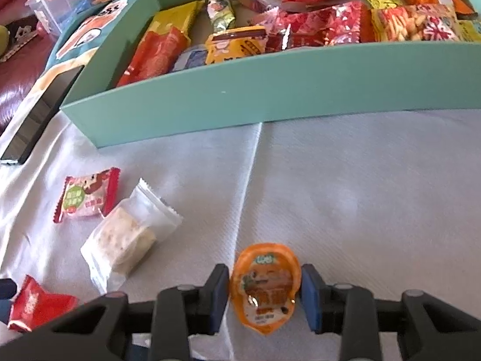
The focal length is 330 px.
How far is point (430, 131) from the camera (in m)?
0.198
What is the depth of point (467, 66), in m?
0.168
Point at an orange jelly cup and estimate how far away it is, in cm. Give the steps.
Position in the image: (265, 290)
Edges: (253, 330), (274, 243)
Size in the image = sqrt((274 - 253)^2 + (330 - 243)^2) = 89 px
Real size: about 3.9 cm
Depth = focal length * real size / size in the image = 330 * 3.9 / 89 = 14.5 cm
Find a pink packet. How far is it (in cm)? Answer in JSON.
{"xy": [88, 196], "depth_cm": 22.5}
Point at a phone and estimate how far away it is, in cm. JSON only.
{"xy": [42, 115], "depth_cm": 33.9}
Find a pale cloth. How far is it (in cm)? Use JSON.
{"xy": [383, 211], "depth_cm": 17.8}
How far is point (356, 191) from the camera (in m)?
0.189
